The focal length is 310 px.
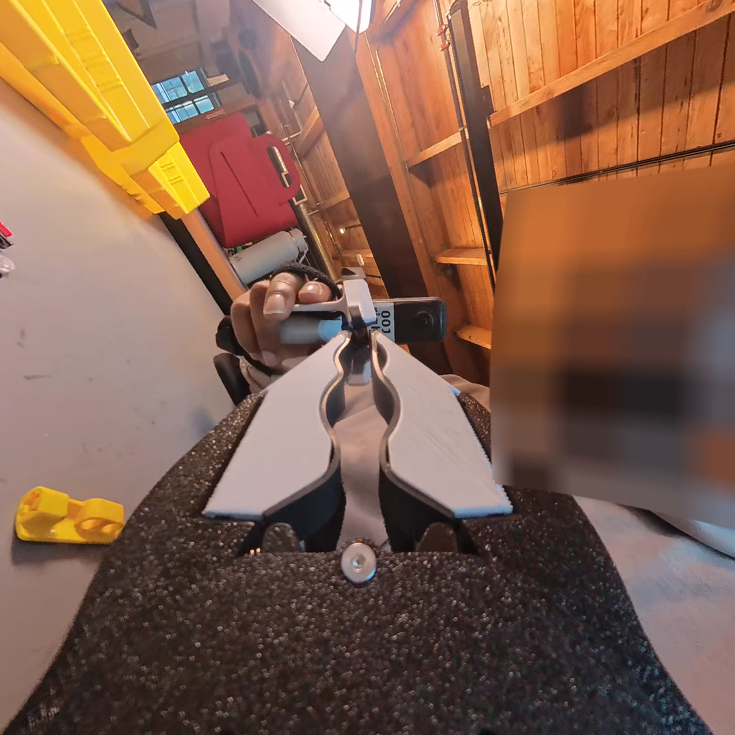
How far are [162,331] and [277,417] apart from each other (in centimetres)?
25.4

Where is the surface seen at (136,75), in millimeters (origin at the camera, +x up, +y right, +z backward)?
(334, -264, -352)

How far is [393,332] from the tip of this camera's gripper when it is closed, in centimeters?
15.5

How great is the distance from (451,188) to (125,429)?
4.428 metres

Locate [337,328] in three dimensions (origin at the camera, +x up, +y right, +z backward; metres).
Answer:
(0.030, -0.023, -0.239)

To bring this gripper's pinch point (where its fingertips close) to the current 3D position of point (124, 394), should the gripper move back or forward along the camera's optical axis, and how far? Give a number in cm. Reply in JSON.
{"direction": "forward", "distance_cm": 1.9}

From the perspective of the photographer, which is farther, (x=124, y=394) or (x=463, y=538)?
(x=124, y=394)

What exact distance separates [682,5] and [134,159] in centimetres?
285.9

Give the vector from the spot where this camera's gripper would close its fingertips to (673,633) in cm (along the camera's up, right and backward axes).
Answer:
(-17.1, 18.0, -2.9)

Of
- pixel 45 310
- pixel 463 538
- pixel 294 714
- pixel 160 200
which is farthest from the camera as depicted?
pixel 160 200

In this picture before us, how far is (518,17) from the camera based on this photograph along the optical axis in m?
2.289

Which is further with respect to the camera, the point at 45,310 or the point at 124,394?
the point at 124,394

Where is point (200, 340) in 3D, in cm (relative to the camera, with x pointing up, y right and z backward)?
(3.3, -20.7, -38.4)

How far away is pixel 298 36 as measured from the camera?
508mm

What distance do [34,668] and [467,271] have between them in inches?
185.03

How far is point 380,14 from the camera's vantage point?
9.930 feet

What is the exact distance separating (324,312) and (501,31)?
11.728ft

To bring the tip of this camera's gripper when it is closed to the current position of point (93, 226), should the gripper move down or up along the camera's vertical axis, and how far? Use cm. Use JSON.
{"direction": "up", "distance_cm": 10.6}

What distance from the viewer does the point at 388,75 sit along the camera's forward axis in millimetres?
3507

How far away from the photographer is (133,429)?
0.162 meters

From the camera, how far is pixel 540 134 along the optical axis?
258.2cm

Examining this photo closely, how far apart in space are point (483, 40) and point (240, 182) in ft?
9.941

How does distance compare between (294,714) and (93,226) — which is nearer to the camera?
(294,714)

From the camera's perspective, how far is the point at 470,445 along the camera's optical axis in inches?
3.13

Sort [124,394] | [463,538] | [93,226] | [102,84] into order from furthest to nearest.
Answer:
[102,84], [93,226], [124,394], [463,538]

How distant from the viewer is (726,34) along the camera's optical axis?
5.167ft

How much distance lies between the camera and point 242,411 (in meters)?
0.089
